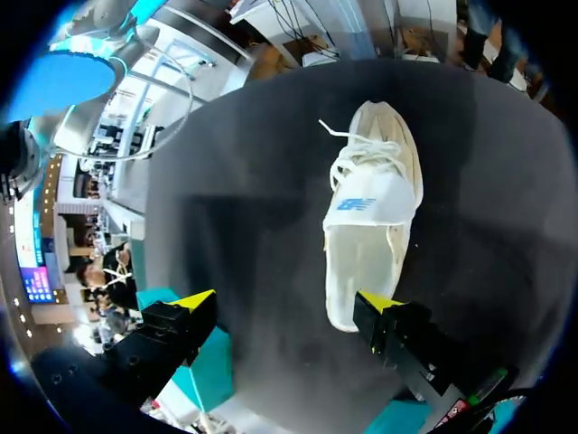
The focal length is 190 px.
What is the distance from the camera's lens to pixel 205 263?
1.482 ft

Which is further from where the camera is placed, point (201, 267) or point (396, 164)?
point (201, 267)

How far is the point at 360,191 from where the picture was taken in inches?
5.57

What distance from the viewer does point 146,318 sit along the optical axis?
0.191 ft

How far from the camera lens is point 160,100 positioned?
2.629 metres

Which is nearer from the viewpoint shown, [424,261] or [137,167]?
[424,261]

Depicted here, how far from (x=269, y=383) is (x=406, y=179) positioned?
511 mm

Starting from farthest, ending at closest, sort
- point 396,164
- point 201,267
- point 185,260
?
point 185,260 → point 201,267 → point 396,164

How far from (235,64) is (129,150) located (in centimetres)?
215.4

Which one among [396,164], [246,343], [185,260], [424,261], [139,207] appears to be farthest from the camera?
[139,207]

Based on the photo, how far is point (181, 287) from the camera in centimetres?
52.8

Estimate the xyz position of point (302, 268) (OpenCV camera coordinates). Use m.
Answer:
(0.025, 0.079, 0.313)

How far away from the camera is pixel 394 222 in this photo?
0.115m

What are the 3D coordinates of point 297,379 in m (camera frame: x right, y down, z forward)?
(0.022, 0.342, 0.310)

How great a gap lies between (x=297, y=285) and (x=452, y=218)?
0.271 metres

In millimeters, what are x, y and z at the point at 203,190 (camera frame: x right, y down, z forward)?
(-216, -80, 456)

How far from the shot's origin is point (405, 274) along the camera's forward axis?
0.227 metres

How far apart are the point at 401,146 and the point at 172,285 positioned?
73.3cm

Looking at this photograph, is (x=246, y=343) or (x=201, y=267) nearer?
(x=246, y=343)

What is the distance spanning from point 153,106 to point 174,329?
4.736 meters

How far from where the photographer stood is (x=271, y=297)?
34.5 cm

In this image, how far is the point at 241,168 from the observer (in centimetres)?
38.6

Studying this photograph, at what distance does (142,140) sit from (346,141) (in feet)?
10.704
